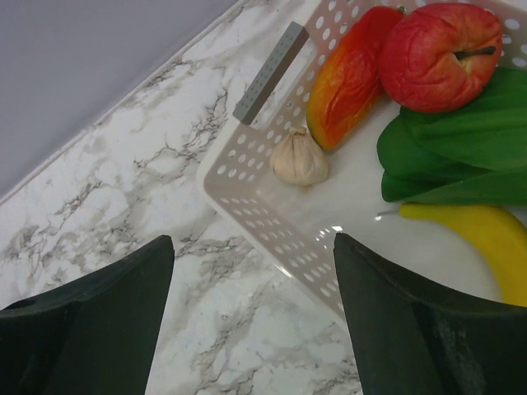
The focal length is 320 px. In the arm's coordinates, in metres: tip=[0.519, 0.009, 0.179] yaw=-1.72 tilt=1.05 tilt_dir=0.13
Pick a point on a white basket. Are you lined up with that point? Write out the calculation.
White basket: at (290, 222)
Where the gripper would land if lowered straight down: (333, 238)
Offset right in the image: about -0.041 m
Offset up in the image: about 0.016 m
Image right, in the arm's axes = (cos(yaw), sin(yaw)) = (cos(-1.72), sin(-1.72)) = (-0.149, -0.989)
Image up, in the arm's axes = (-sin(yaw), cos(yaw)) = (0.989, -0.149)
Move = offset right * image right + offset up * image up = -0.041 * (-0.149, -0.989) + 0.016 * (0.989, -0.149) = (0.022, 0.038) m
New position = tip + move = (0.519, 0.009) + (0.022, 0.038) = (0.541, 0.047) m
Length of the move = sqrt(0.022^2 + 0.038^2) = 0.044 m
Lined up (within 0.02 m)? 0.044 >= 0.02, so no
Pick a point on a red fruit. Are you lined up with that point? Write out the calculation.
Red fruit: at (440, 55)
Where the gripper would land if lowered straight down: (333, 238)
Offset right in the image: about 0.087 m
Offset up in the image: about 0.103 m
Image right, in the arm's axes = (cos(yaw), sin(yaw)) = (cos(-1.72), sin(-1.72)) = (-0.149, -0.989)
Image up, in the arm's axes = (-sin(yaw), cos(yaw)) = (0.989, -0.149)
Move = offset right * image right + offset up * image up = 0.087 * (-0.149, -0.989) + 0.103 * (0.989, -0.149) = (0.089, -0.101) m
New position = tip + move = (0.519, 0.009) + (0.089, -0.101) = (0.608, -0.092) m
Length of the move = sqrt(0.089^2 + (-0.101)^2) = 0.135 m
Lined up (within 0.02 m)? 0.135 >= 0.02, so no
